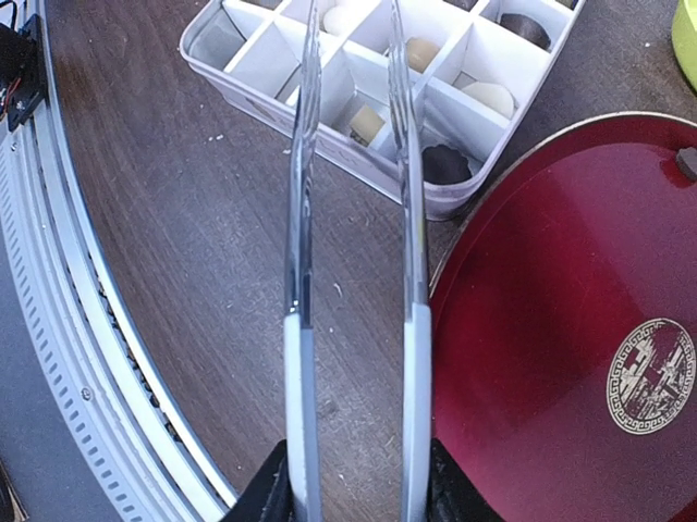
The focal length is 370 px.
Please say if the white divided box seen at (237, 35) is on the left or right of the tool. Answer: Left, that's it.
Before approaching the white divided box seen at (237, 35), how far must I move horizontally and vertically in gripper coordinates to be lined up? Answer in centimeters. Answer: Move the gripper 7.6 centimeters left and 13.8 centimeters up.
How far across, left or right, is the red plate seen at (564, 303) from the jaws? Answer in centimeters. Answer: Should be 11.0 centimeters right.
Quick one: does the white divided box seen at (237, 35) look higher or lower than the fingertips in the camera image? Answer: The white divided box seen at (237, 35) is higher in the camera image.
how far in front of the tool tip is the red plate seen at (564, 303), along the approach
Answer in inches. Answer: Estimated 3.4 inches.
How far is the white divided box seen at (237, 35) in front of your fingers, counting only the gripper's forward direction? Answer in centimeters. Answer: Looks like 17.6 centimeters.
